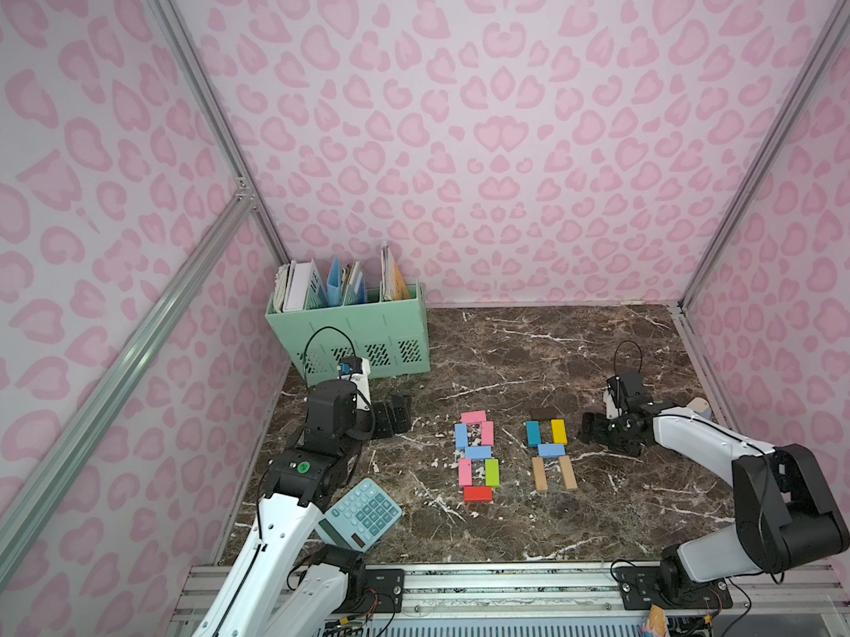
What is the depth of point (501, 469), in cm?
90.4
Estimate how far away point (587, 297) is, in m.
1.267
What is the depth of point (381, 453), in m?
0.936
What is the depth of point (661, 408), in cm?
66.8
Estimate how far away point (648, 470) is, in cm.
90.5
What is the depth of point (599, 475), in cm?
89.5
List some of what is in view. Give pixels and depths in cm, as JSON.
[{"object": "teal block", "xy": [533, 427], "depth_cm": 96.6}, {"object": "teal calculator", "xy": [368, 502], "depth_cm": 84.4}, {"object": "green block", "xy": [492, 467], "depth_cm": 90.1}, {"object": "red block", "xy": [474, 493], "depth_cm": 86.9}, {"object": "blue block under yellow", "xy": [549, 450], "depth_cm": 92.4}, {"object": "dark brown block", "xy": [537, 413], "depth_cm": 99.5}]
